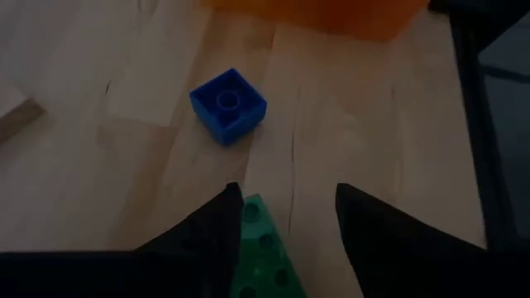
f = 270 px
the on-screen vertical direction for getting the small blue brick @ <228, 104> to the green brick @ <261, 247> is down
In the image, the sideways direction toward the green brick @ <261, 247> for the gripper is left.
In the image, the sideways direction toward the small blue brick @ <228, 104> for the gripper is left.
